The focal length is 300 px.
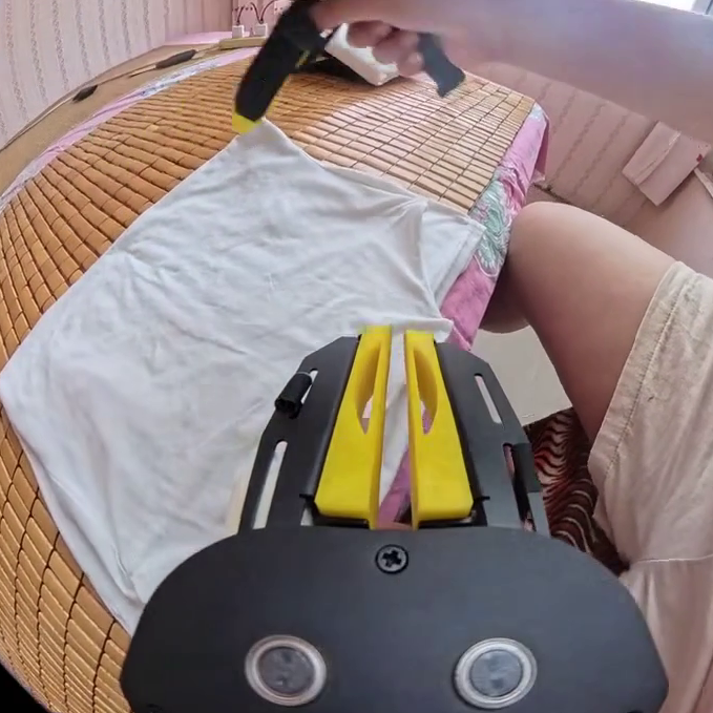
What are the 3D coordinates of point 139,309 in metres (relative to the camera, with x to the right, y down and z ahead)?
(-0.196, -0.036, 0.226)

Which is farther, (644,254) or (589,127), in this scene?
(589,127)

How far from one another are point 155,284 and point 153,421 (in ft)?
0.41

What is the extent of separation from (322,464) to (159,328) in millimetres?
220

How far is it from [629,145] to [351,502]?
176.3 cm

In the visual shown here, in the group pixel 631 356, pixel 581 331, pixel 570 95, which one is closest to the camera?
pixel 631 356

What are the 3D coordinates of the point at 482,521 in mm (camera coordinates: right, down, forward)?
(28, 39, 59)

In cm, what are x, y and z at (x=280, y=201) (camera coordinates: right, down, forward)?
(-8.5, -16.1, 28.3)

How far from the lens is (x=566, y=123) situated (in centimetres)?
88.0

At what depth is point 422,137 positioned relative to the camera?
37.5cm

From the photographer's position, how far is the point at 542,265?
270 mm

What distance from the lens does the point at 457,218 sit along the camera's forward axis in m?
0.29

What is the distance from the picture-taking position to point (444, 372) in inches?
3.76

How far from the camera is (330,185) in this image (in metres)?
0.29

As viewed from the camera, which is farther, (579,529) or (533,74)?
(533,74)

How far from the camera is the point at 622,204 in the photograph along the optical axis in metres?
1.01

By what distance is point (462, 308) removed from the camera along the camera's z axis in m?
0.26

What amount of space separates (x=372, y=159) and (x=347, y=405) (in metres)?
0.36

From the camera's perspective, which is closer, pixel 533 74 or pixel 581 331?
pixel 581 331

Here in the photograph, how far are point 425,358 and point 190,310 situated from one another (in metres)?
0.21

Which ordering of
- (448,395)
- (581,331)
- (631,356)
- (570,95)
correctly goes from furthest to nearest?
(570,95)
(581,331)
(631,356)
(448,395)

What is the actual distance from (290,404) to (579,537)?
10.88 inches

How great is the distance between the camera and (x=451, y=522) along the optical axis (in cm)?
6.2
